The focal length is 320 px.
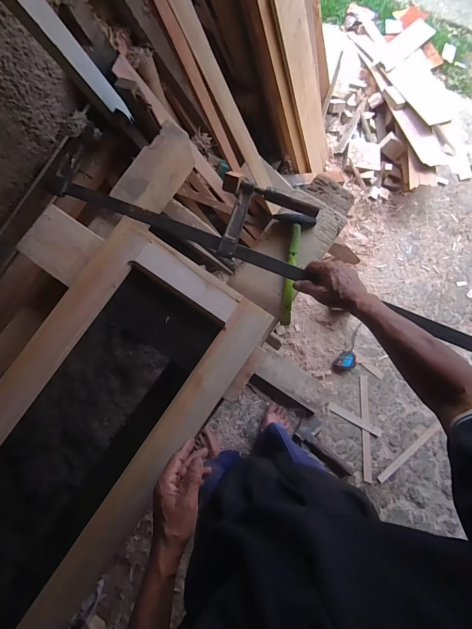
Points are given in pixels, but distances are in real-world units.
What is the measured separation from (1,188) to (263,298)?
2.265 ft

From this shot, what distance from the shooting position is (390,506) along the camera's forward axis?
1246mm

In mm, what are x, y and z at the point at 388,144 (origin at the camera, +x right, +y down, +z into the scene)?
(648, -723, 1360)

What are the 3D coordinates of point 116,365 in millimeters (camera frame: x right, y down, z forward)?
(-458, 197, 1222)

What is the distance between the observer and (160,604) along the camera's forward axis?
1.302 feet

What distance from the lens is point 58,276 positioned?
2.048 feet

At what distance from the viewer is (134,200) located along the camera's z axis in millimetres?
694

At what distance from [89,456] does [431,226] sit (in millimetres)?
1657

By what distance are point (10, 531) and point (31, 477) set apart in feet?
0.63

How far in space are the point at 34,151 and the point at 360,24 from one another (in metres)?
1.65

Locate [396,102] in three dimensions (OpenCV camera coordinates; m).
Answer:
(0.680, -0.896, 1.349)

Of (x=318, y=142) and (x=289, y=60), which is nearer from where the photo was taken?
(x=289, y=60)

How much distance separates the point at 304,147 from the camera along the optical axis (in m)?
1.20

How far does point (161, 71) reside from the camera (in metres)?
0.87

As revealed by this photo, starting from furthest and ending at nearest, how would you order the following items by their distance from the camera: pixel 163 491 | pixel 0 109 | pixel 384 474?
pixel 384 474, pixel 0 109, pixel 163 491

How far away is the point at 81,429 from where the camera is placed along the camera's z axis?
112.4 centimetres

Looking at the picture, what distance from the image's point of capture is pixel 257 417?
1.31m

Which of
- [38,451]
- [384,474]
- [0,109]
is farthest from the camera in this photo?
[384,474]

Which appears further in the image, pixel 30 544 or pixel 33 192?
pixel 30 544

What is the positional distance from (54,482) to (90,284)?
1002 mm

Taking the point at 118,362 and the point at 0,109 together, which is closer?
the point at 0,109

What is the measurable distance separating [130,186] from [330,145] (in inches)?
40.37

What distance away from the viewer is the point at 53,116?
79.4cm
